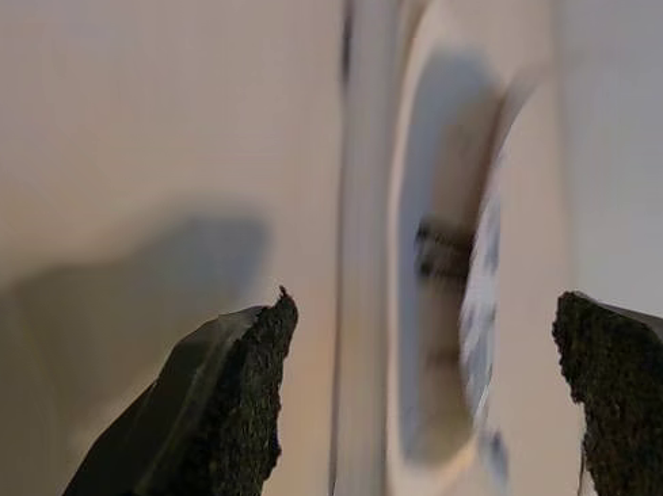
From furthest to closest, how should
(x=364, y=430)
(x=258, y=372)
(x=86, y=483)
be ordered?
(x=364, y=430) > (x=258, y=372) > (x=86, y=483)

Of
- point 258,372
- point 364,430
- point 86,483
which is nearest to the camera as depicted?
point 86,483

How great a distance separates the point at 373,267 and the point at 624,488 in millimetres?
89

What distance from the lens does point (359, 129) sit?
0.515ft

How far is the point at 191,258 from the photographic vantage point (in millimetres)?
109

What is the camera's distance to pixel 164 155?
105 millimetres

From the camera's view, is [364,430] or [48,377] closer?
[48,377]

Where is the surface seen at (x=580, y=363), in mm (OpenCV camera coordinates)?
(43, 20, 92)

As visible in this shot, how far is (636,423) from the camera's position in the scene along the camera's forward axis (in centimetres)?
7.3

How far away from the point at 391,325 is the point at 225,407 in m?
0.09

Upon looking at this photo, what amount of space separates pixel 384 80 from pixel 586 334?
0.10m

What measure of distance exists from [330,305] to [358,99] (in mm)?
59

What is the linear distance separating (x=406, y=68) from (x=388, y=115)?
0.064 feet

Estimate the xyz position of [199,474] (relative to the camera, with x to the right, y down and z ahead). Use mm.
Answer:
(-15, 26, 63)

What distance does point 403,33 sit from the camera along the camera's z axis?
6.60 inches

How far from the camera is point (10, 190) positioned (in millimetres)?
84

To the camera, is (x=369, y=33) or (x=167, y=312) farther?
(x=369, y=33)

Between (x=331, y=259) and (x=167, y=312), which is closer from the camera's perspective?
(x=167, y=312)

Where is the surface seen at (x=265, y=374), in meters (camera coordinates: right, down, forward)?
(-0.010, 0.020, 0.088)

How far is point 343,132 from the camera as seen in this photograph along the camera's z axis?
0.16 m

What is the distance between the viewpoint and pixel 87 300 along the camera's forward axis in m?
0.09

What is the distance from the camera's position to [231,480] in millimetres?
71
